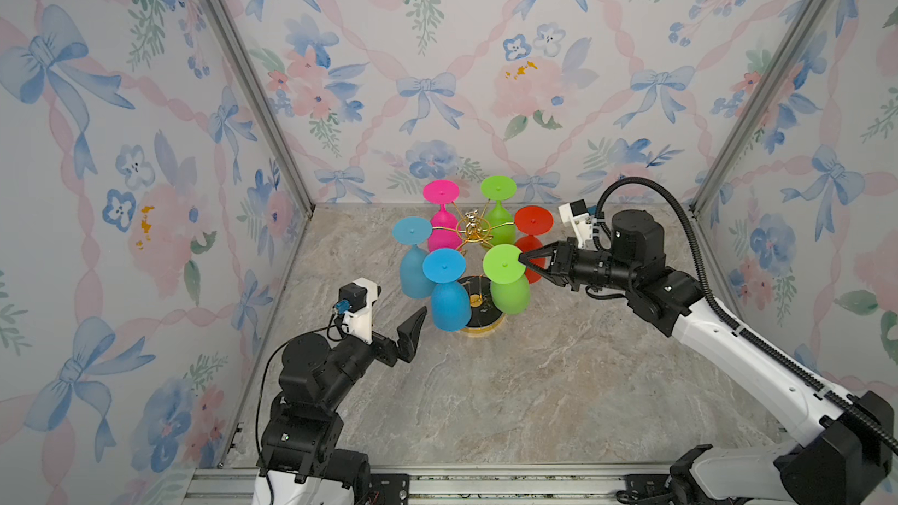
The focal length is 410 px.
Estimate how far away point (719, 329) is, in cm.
50.3
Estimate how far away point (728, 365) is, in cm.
49.5
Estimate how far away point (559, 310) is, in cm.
101.3
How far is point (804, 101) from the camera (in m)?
0.872
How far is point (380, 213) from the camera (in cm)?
121.5
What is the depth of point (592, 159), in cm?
114.8
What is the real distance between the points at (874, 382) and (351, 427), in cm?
96.8
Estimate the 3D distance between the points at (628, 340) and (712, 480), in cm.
36.0
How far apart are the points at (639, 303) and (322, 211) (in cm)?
98.6
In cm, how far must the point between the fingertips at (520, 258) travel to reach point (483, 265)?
6.4
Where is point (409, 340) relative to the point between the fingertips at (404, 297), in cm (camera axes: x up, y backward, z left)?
-5.5, 8.1, -2.1
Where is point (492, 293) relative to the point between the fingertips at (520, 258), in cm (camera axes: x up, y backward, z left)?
-7.0, -9.5, 4.4
